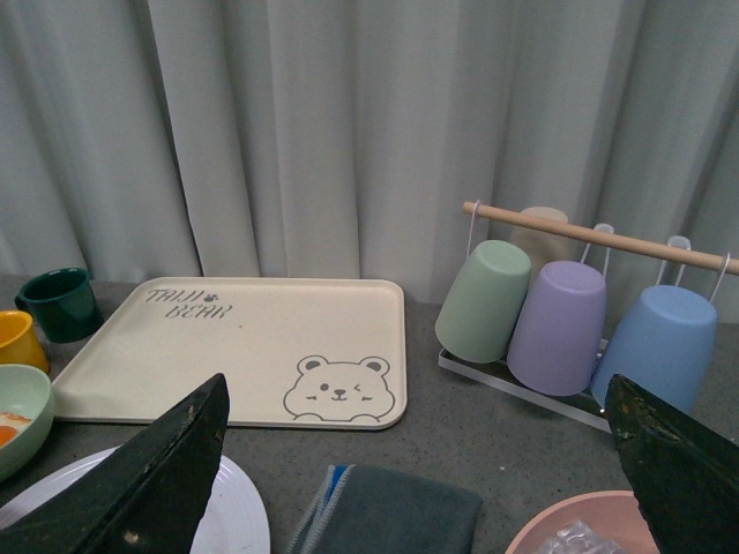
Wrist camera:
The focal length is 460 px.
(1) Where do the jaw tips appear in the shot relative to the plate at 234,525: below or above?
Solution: Above
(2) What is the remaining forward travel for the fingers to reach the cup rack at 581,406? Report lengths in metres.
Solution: 0.256 m
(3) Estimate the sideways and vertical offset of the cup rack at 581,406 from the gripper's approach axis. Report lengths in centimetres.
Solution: Right 20.1 cm, then down 26.4 cm
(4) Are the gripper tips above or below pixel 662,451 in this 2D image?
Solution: Above
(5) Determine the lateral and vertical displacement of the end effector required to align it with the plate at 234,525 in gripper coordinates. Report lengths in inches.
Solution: Left 4.3 in, then down 10.1 in
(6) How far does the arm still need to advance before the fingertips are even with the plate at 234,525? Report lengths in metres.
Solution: 0.127 m
